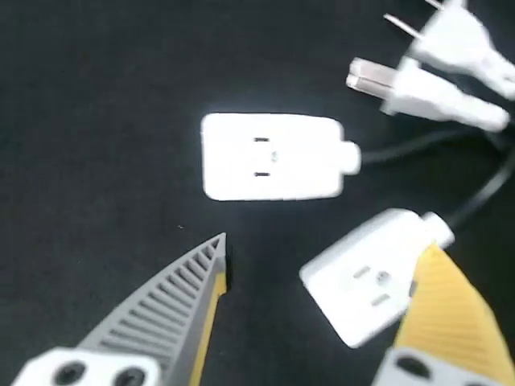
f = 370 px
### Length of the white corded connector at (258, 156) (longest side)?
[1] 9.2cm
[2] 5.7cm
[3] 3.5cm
[2] 5.7cm

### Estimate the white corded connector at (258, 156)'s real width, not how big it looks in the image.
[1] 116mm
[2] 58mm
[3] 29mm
[3] 29mm

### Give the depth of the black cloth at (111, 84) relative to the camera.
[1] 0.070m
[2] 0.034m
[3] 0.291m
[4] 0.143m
[4] 0.143m

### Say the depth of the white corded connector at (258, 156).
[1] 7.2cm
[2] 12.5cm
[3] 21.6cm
[2] 12.5cm

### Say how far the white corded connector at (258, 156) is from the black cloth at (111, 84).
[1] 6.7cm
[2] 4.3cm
[1] 6.7cm

